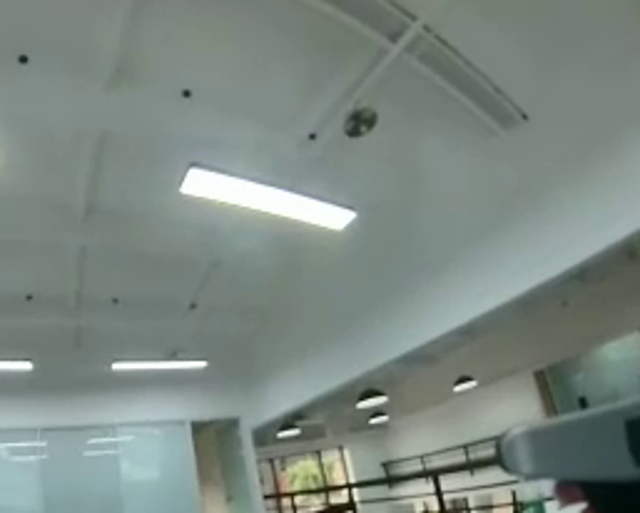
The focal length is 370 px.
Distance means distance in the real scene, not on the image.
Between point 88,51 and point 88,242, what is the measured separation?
1678 millimetres

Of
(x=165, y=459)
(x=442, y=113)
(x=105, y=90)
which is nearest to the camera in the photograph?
(x=105, y=90)

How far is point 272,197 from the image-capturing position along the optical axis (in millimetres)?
2024

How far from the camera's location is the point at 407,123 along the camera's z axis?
109.87 inches

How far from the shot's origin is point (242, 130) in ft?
8.303

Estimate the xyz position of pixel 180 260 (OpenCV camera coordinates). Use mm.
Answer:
(-1317, -1, 3468)

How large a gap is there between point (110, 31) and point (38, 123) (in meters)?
0.732

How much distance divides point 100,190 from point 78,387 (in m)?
2.784

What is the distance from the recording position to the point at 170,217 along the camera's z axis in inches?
117.68

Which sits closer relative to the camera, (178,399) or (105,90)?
(105,90)

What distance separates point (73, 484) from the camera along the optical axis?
3.168 m

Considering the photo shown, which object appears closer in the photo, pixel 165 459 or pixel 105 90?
pixel 105 90

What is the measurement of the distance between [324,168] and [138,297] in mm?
2379

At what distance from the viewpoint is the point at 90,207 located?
2.605 m

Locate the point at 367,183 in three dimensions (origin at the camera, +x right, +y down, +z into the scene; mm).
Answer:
(395, -618, 3253)

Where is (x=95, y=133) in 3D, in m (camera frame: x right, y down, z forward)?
(-1.358, -0.841, 2.160)

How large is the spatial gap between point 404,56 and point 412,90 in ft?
1.573

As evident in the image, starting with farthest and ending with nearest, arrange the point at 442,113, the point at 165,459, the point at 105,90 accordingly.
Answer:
the point at 165,459
the point at 442,113
the point at 105,90

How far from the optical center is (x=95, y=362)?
4112 mm

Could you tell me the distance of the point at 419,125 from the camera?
2.826 meters

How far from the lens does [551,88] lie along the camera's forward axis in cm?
247.2

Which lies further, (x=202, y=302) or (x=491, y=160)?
(x=202, y=302)

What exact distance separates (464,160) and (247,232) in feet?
6.210
